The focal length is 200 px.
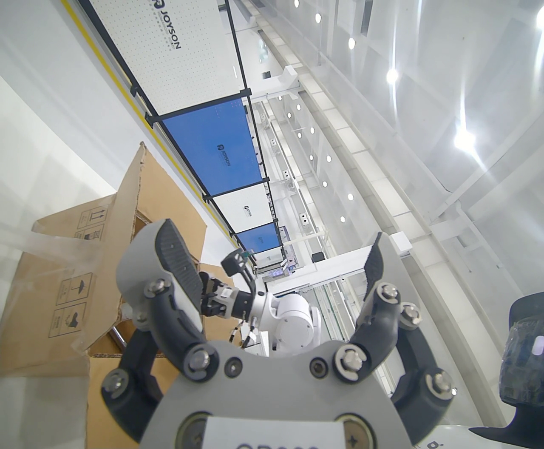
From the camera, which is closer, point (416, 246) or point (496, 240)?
point (496, 240)

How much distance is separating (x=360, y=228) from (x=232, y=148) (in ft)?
14.44

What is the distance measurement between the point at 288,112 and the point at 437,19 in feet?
17.64

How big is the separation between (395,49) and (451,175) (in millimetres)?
2669

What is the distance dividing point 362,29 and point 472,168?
3795 mm

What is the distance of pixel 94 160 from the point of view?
4.165 feet

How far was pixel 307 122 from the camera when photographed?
7.15 meters

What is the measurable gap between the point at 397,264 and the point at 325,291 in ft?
22.74

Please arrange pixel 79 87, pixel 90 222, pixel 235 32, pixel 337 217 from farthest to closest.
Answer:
pixel 337 217 → pixel 235 32 → pixel 79 87 → pixel 90 222

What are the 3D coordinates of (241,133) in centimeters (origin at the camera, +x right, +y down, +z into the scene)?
(-44.0, -116.9, 258.7)

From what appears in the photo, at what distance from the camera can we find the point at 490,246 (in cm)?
326.5

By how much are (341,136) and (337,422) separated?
6.47 metres

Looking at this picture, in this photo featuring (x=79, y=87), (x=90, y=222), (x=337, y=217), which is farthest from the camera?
(x=337, y=217)

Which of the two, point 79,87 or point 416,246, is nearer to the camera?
point 79,87

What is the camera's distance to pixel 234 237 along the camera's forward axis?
14.342 feet

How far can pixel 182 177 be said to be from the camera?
2.66m

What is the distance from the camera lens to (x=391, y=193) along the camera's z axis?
4919mm

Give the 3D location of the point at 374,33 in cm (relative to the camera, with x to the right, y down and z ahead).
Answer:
(204.3, -396.9, 392.9)

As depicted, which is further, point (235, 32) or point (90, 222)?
point (235, 32)

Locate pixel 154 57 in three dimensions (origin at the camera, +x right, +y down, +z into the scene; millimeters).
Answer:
(-1108, -1521, 1744)

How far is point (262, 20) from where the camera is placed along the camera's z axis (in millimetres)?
7233

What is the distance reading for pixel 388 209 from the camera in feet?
15.74

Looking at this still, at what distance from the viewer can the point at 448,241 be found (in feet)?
13.30
